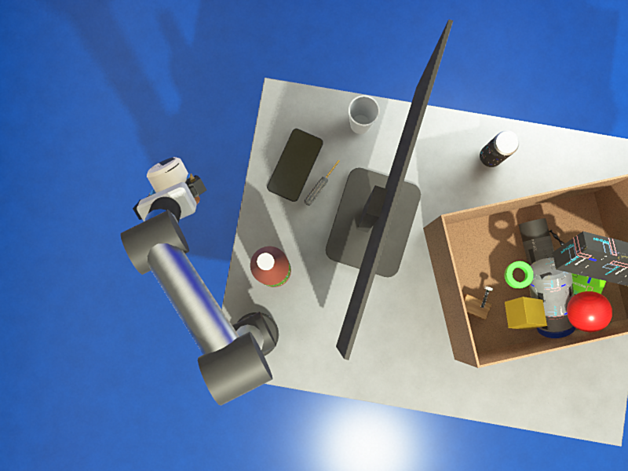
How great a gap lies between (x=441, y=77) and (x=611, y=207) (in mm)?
951

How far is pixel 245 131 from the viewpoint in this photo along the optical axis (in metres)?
2.295

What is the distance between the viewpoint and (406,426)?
219.9 cm

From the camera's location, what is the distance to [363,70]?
231.8cm

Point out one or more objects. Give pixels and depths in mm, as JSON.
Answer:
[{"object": "box", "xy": [525, 313], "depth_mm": 1368}, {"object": "bottle", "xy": [270, 266], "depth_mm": 1266}]

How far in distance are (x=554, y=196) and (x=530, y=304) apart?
24.6cm

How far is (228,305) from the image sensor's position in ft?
5.112

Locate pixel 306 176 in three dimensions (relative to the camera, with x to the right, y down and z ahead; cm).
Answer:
(-1.7, -13.4, 158.1)

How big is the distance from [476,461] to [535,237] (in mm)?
973

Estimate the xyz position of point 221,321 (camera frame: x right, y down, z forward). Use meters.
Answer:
(-0.133, 0.124, 1.006)

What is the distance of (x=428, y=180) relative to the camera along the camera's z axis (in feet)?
5.214

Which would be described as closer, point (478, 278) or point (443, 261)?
point (443, 261)

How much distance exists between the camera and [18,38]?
7.626 ft

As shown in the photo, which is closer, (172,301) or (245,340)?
(245,340)

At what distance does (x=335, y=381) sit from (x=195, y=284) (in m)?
0.604

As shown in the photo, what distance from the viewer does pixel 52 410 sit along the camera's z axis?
2.200m

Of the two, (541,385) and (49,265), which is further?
(49,265)

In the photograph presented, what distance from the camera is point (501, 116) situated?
90.69 inches
